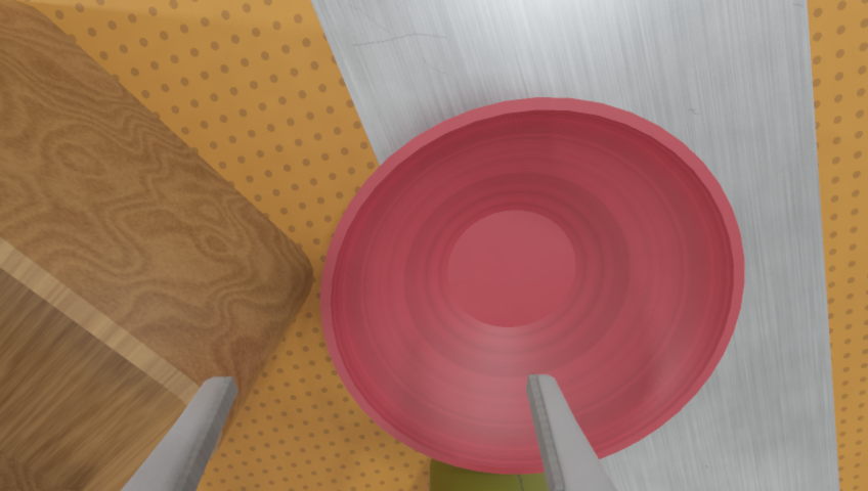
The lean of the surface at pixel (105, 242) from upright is 0 deg.
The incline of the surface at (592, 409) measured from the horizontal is 46 deg.
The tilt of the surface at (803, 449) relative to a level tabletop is 0 deg.
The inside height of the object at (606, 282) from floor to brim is 4.8 cm.
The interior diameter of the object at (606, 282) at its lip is 17.1 cm.
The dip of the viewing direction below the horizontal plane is 69 deg.
